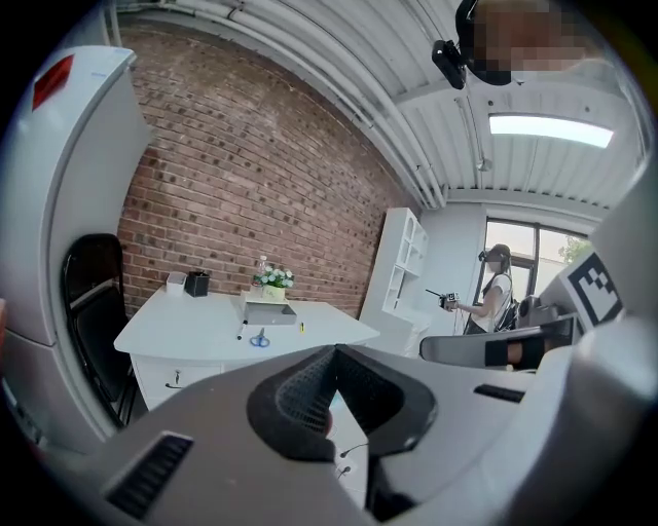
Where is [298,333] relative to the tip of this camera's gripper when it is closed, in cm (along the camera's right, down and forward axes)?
(-16.3, 26.6, 57.2)

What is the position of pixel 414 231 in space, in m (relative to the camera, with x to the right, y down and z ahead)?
(1.009, -0.410, 1.731)

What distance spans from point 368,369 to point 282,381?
46 millimetres

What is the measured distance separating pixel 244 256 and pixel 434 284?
251.9 centimetres

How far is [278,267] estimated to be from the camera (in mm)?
1079

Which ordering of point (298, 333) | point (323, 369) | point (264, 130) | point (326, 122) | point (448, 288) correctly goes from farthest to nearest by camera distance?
point (448, 288) → point (326, 122) → point (264, 130) → point (298, 333) → point (323, 369)

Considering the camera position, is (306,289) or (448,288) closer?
(306,289)

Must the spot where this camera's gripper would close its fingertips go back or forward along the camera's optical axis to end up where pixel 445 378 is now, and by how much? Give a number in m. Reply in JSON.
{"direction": "back", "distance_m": 0.060}

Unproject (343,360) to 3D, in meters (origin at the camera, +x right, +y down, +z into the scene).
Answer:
(0.008, 0.066, 0.097)

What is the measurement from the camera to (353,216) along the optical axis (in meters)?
1.47

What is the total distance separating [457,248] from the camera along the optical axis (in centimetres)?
203.8

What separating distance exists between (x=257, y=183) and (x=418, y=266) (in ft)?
7.45

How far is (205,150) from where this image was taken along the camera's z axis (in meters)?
0.62

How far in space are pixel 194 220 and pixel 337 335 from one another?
1.02 metres

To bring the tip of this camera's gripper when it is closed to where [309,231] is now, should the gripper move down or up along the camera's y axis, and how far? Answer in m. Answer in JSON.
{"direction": "up", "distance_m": 0.320}

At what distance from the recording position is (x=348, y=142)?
125.5cm

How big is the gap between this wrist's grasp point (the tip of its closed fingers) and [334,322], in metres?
0.89

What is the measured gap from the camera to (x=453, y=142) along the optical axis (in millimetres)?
1288

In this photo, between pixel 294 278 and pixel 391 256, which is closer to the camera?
pixel 294 278

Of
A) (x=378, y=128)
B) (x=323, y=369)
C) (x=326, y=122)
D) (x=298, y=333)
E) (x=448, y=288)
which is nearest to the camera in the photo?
(x=323, y=369)

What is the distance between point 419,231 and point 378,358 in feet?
7.34

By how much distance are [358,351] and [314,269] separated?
3.942 feet

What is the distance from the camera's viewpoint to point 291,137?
92.7cm

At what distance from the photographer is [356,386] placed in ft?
0.27

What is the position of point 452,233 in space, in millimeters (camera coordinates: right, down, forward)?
(1959, -513, 2111)

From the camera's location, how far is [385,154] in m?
1.61

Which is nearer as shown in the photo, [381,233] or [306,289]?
[306,289]
